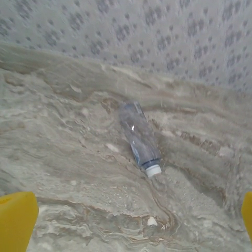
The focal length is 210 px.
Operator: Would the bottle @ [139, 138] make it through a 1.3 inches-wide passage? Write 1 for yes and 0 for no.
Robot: 0
